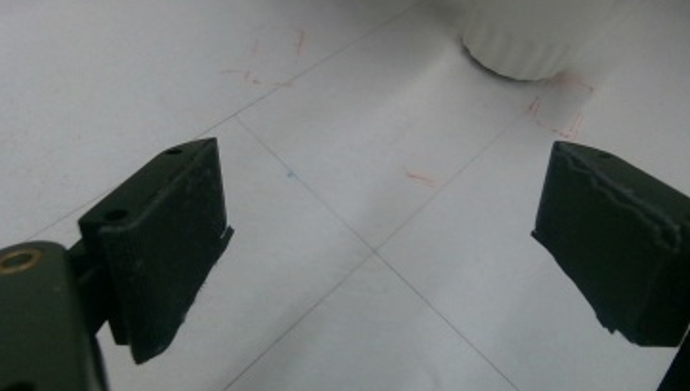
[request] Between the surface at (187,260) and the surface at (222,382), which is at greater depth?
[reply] That's the surface at (222,382).
